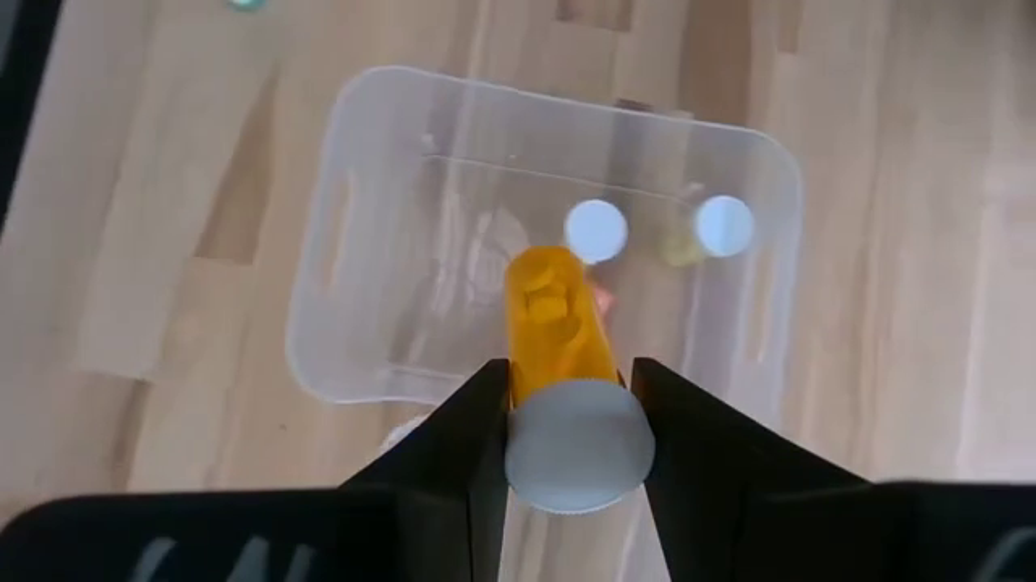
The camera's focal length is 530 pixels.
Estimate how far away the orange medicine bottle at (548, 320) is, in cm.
11.3
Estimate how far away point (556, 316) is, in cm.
11.0
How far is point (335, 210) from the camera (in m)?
0.280
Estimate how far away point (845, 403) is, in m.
0.286
